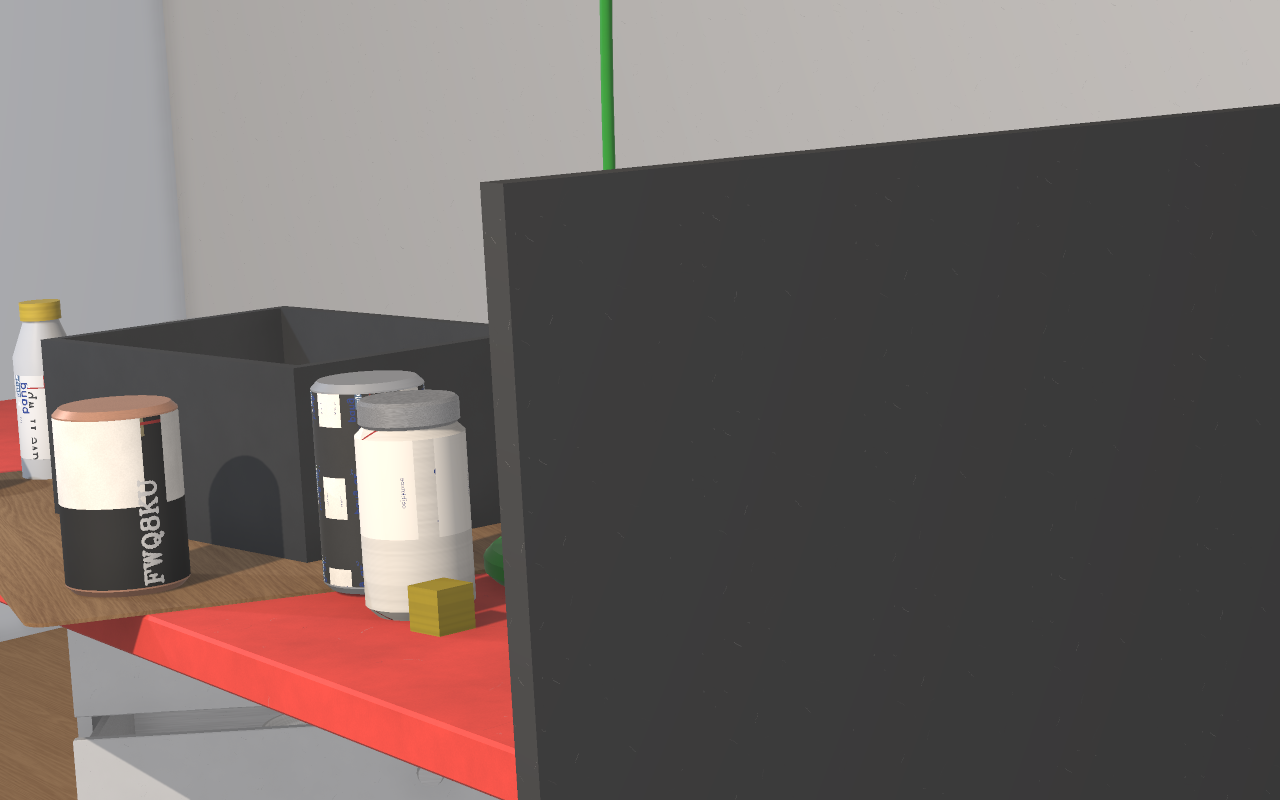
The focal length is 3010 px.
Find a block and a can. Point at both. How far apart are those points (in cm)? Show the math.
Block: at (441, 607), depth ≈ 162.2 cm
Can: at (121, 495), depth ≈ 175.2 cm
Gap across the image ≈ 20.3 cm
Depth gap = 175.2 − 162.2 = 13.0 cm
Total distance = √(gap across the image² + depth gap²) = √(20.3² + 13.0²) = 24.1 cm
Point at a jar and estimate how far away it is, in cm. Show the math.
Pixel: (412, 495)
Edge pixels: (406, 390), (419, 582)
Size in pixels = √((419 − 406)² + (582 − 390)²) = 192 px
Physical size ≈ 10.6 cm
Depth = focal length × physical size ÷ size in pixels = 3010 × 10.6 ÷ 192 = 166.2 cm
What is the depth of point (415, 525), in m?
1.653
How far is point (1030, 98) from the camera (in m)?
4.393
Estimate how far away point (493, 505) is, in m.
1.930
